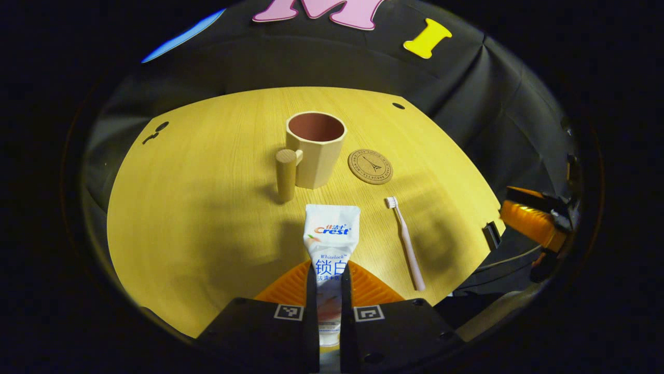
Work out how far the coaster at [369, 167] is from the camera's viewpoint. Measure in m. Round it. 0.30 metres.
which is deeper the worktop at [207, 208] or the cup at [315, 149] The worktop.
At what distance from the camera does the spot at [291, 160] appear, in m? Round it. 0.14 metres.
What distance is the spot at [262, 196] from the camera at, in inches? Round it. 9 inches.
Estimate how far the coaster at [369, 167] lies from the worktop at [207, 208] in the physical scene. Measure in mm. 287 millimetres.
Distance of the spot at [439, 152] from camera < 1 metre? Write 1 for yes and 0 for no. 1
